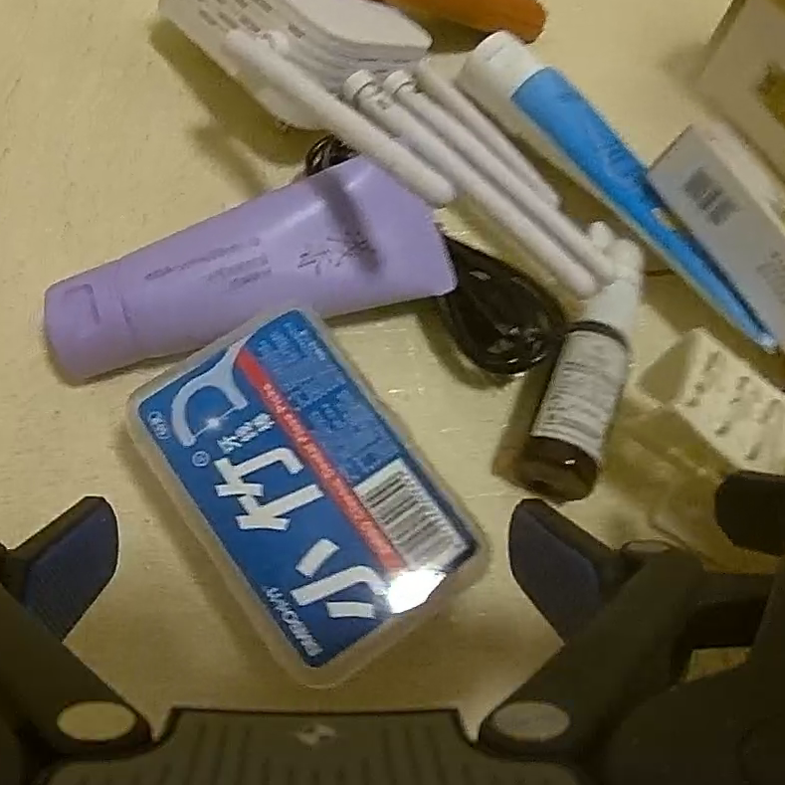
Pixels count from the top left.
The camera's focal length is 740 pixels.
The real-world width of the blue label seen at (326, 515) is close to 4.8 cm.
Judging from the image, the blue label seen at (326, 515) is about 7.6 cm long.
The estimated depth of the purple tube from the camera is 20.3 cm.
